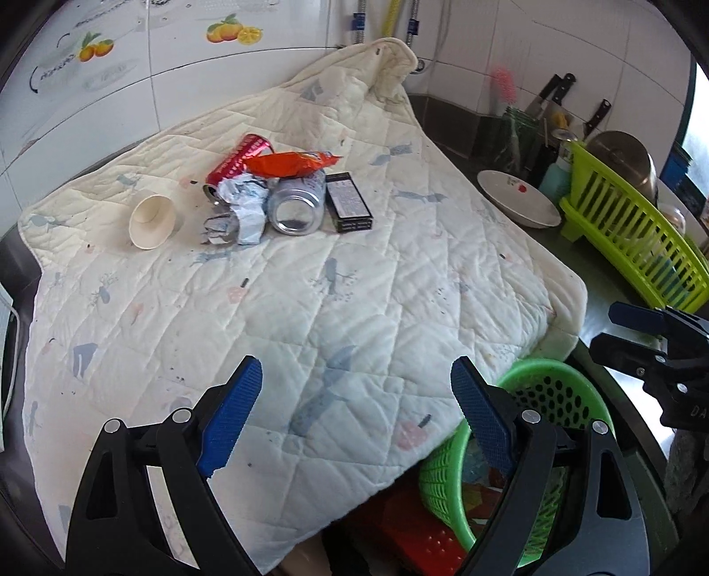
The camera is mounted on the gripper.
Question: What's the camera's distance to pixel (528,202) in centimetres? Use a full sentence.
Answer: From where the picture was taken, pixel (528,202) is about 46.3 centimeters away.

Question: closest to cam between pixel (192,306) and pixel (479,83)? Use a full sentence.
Answer: Comparing how far pixel (192,306) and pixel (479,83) are from the camera, the nearer is pixel (192,306).

Question: What's the as-the-crow-flies distance from pixel (528,202) to pixel (140,167) in centimetres? Use a full sentence.
Answer: The distance from pixel (528,202) to pixel (140,167) is 71.6 centimeters.

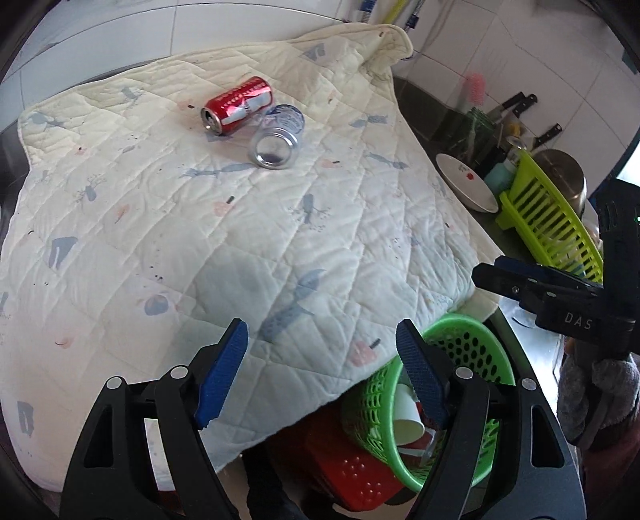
Question: What's the camera's distance to pixel (174,283) in centimetres? Use a full sentence.
Answer: From where the picture was taken, pixel (174,283) is about 19.3 centimeters away.

Question: closest to cam between pixel (496,286) and pixel (330,417)? Use a full sentence.
Answer: Comparing how far pixel (496,286) and pixel (330,417) are from the camera, the nearer is pixel (496,286).

Question: What's the as-the-crow-flies distance from pixel (212,177) to pixel (174,283) in centimetres? Use a full sentence.
Answer: The distance from pixel (212,177) to pixel (174,283) is 14.7 centimeters.

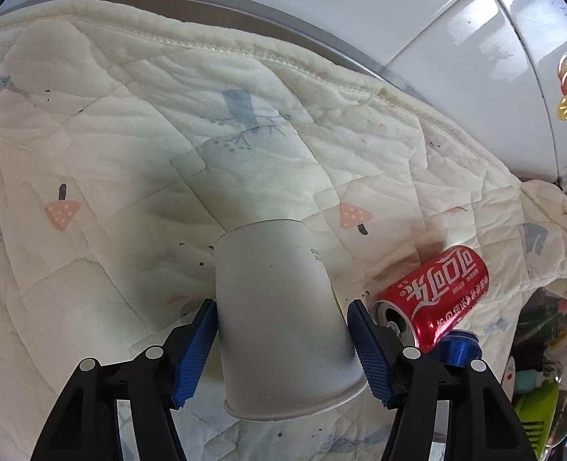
Question: What's the camera's distance to pixel (392,99) in centimetres? Use a full sentence.
Answer: From where the picture was taken, pixel (392,99) is about 10.7 centimeters away.

Question: closest to cam between pixel (311,259) and pixel (381,181)? Use a full sentence.
Answer: Comparing how far pixel (311,259) and pixel (381,181) are from the camera, the nearer is pixel (311,259).

Question: What's the as-the-crow-flies distance from pixel (280,259) to pixel (311,259) in centimetres? Use a full sentence.
Answer: The distance from pixel (280,259) to pixel (311,259) is 1.6 centimeters.

